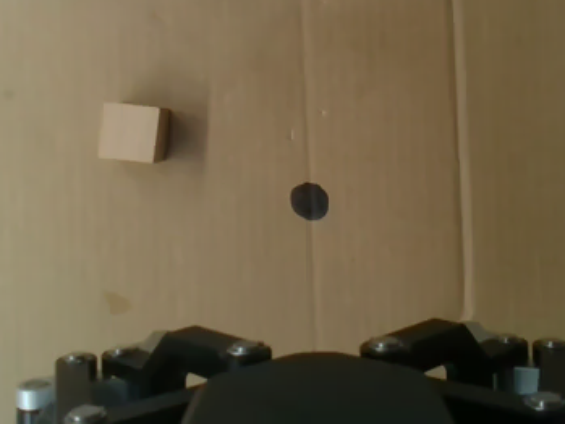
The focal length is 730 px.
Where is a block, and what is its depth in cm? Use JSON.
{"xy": [135, 125], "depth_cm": 38.5}
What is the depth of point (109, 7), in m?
0.414
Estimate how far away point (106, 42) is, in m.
0.414
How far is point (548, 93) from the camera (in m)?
0.417
